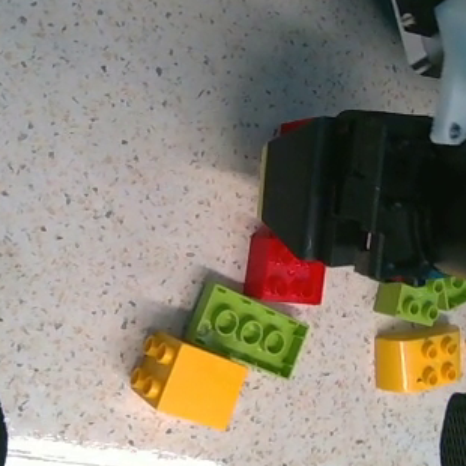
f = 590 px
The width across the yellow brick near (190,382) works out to 1.2 inches.
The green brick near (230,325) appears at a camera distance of 11.7 inches.
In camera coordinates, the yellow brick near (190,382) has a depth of 10.4 inches.
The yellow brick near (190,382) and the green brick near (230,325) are 1.7 inches apart.
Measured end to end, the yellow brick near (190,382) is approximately 1.9 inches.
